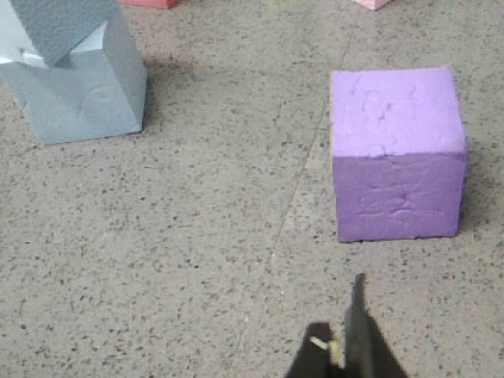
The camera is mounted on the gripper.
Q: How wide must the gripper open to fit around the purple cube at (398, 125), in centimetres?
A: Around 6 centimetres
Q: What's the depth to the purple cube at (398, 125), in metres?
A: Around 0.26 metres
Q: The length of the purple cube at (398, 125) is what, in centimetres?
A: Around 8 centimetres
